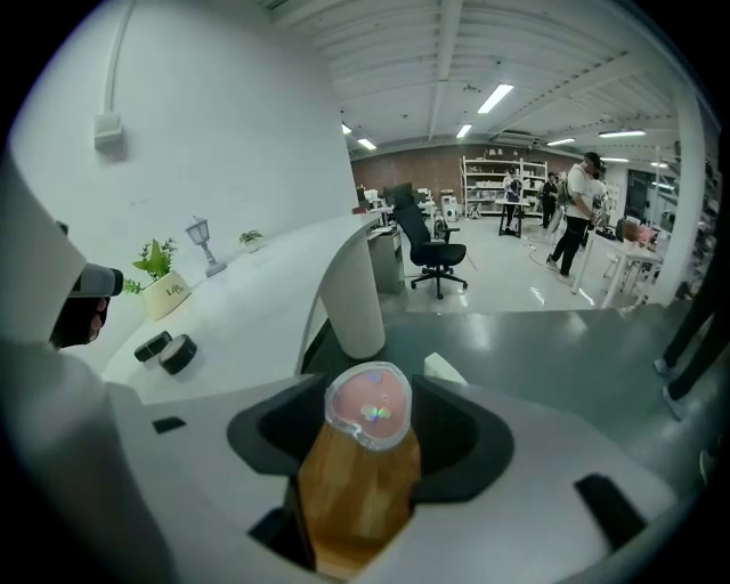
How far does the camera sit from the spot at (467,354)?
88.6 centimeters
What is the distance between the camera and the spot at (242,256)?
55.9 centimeters
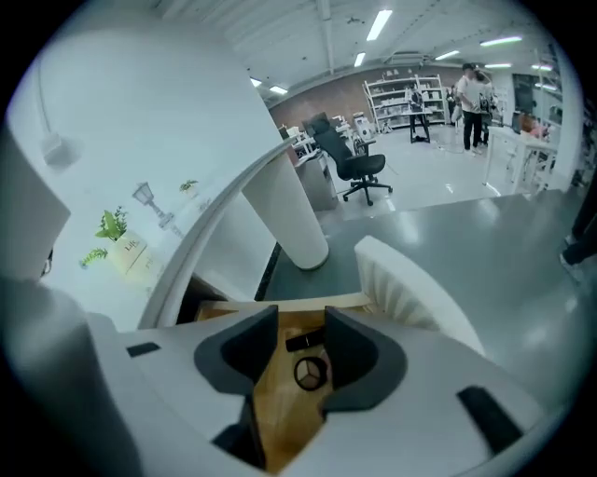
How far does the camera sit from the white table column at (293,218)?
68.6 centimeters
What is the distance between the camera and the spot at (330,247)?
105.0 centimeters
